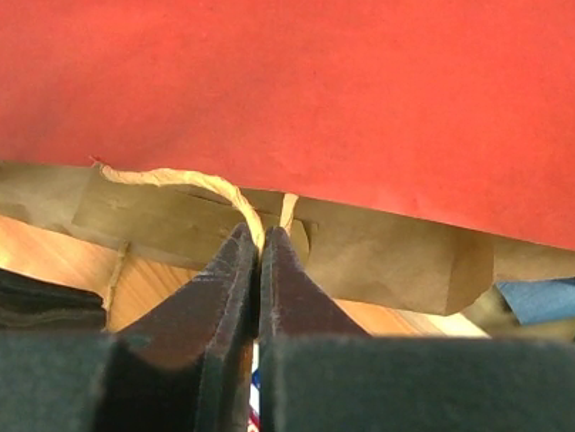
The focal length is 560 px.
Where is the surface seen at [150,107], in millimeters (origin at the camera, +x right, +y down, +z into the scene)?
(-50, -39, 198)

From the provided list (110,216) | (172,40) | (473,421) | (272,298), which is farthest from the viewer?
(110,216)

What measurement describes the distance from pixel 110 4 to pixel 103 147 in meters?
0.061

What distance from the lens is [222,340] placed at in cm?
7.6

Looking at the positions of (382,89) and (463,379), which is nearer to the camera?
(463,379)

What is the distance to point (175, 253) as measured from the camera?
0.353m

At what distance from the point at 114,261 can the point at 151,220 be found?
34 mm

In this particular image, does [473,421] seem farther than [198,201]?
No

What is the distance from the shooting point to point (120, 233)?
0.353m

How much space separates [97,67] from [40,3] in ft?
0.127

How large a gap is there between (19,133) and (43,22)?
0.047m

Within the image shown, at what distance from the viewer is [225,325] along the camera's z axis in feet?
0.273

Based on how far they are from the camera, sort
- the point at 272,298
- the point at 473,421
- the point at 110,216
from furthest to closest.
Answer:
the point at 110,216, the point at 272,298, the point at 473,421

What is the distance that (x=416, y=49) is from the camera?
8.69 inches

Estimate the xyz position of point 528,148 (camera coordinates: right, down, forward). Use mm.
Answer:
(93, -26, 212)

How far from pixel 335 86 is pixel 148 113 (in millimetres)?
71

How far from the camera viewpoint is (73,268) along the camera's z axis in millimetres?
347

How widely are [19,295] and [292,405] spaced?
211 millimetres

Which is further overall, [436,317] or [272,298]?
[436,317]

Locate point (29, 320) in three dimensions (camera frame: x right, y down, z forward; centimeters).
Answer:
(-9.3, 3.7, 20.1)

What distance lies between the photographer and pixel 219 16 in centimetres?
21.3

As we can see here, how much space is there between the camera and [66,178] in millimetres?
357

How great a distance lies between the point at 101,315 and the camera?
260mm
